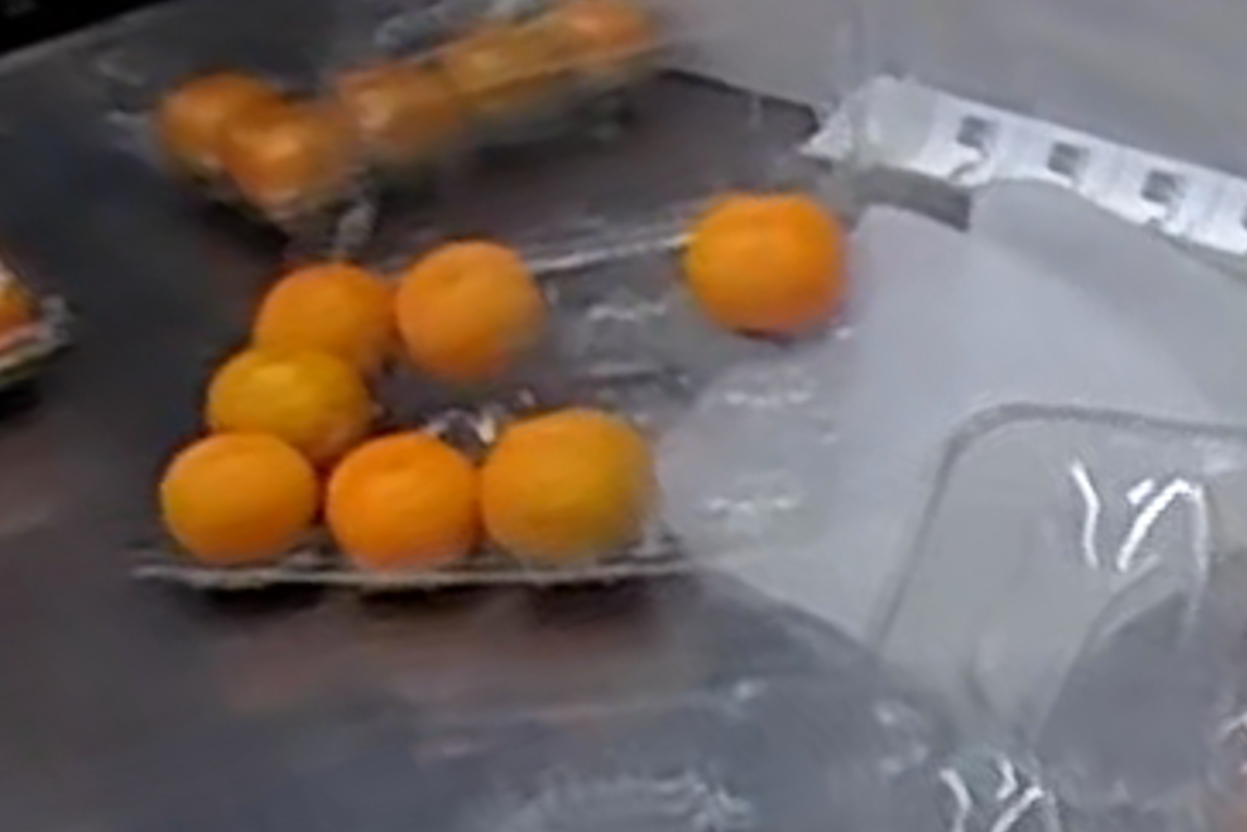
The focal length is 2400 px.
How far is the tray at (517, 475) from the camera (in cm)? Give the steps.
Opposite edges: (158, 485), (834, 320)
Actual size ≈ 22.6 cm
Size in the image = √((834 − 158)² + (485 − 320)²) = 696 px
Distance = focal length × actual size ÷ size in the image = 2400 × 22.6 ÷ 696 = 77.9 cm
